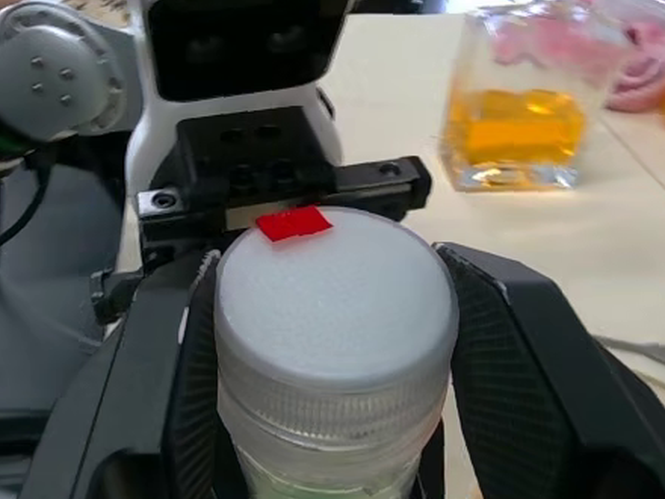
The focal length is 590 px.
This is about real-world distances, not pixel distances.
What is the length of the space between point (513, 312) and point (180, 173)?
9.0cm

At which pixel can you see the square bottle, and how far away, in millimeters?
[513,114], 406 millimeters

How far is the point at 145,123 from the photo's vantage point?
145 millimetres

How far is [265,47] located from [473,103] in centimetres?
31.5

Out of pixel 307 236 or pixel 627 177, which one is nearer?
pixel 307 236

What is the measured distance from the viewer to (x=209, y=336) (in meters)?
0.084

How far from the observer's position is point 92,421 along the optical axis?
2.31 inches

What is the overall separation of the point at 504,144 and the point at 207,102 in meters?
0.319

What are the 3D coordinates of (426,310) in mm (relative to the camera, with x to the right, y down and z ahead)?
(13, 9, 87)

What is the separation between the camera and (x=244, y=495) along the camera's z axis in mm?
108

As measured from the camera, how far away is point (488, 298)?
81 mm

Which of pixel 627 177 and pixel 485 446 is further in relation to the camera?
pixel 627 177

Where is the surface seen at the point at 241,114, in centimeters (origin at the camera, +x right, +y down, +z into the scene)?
(-2.2, -3.3, 14.1)

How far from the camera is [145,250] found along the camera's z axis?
0.129 m

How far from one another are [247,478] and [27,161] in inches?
9.00

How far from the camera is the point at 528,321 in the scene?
7.3cm

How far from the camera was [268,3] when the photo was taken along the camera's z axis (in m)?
0.104

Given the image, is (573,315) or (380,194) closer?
(573,315)
